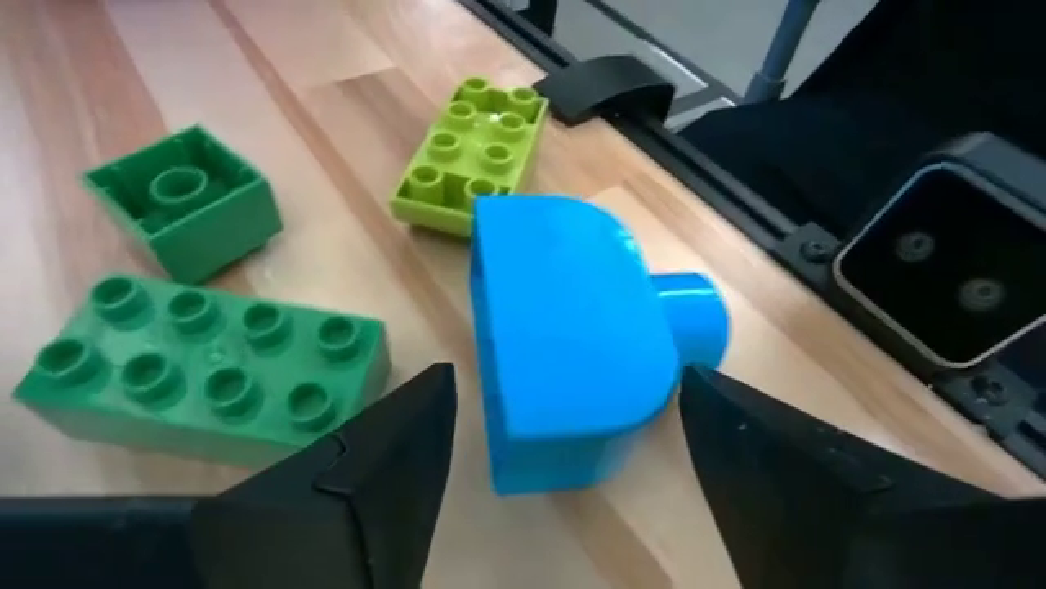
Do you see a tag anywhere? No.
